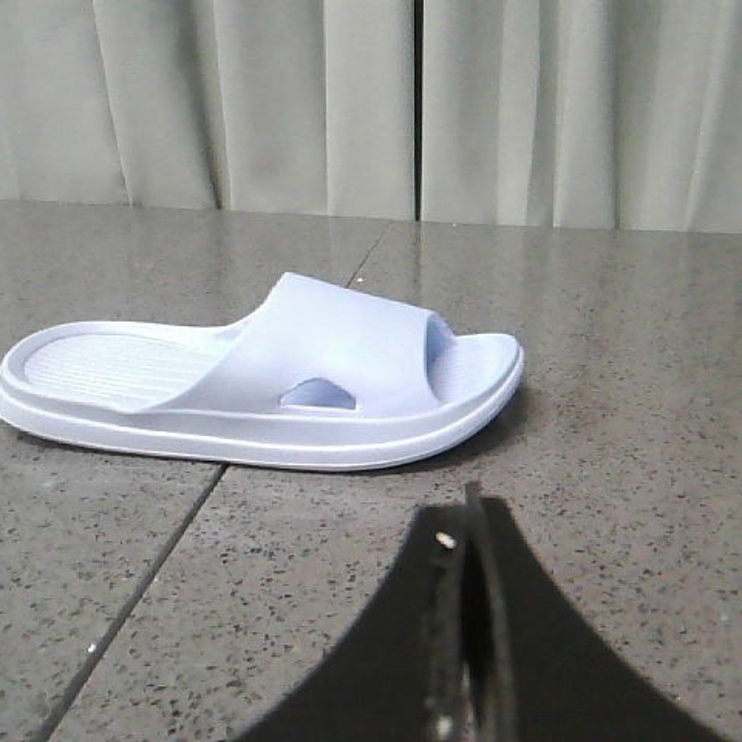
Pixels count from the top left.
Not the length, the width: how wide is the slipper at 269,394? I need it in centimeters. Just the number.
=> 7
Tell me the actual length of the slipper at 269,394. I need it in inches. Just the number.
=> 9
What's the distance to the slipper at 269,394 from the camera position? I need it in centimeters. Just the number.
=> 31
